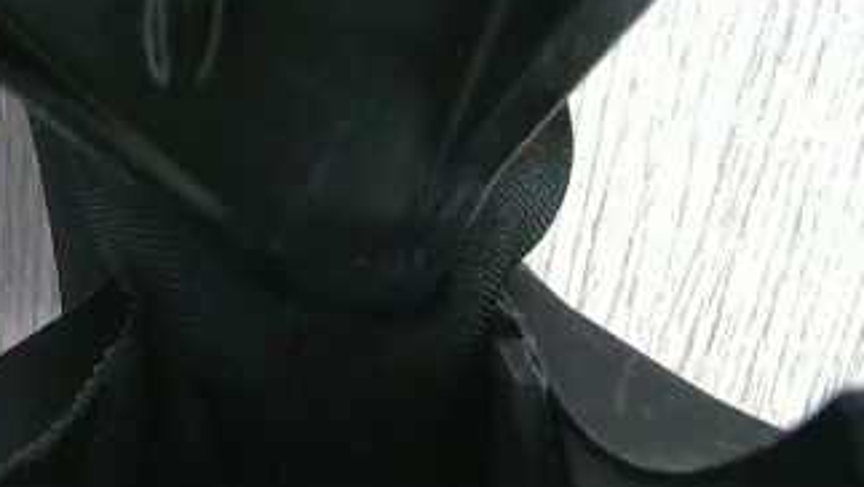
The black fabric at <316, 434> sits 4.3 centimeters from the gripper's fingertips.
